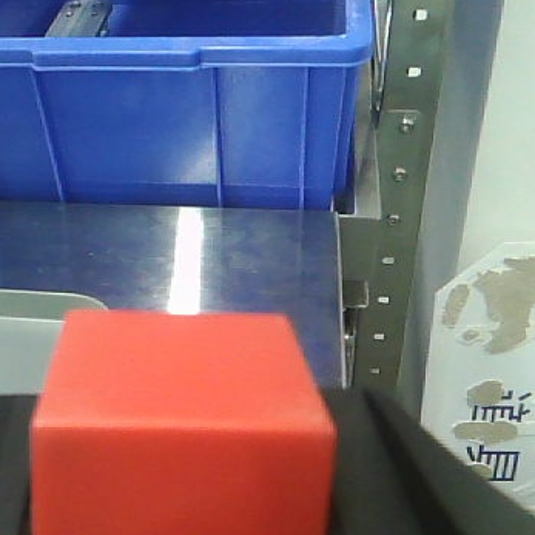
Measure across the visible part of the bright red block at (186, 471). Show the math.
Physical size ≈ 3.3 cm
Opposite edges: (31, 471), (333, 471)
Size in the image = 333 - 31 = 302 px
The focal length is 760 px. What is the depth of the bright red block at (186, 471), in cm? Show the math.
Distance = focal length × physical size / size in the image = 760 × 3.3 / 302 = 8.3 cm
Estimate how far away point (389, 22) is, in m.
0.649
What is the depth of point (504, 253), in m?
0.821
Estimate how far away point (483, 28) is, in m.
0.746
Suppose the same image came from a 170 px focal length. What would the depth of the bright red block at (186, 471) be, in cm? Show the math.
Distance = focal length × physical size / size in the image = 170 × 3.3 / 302 = 1.9 cm
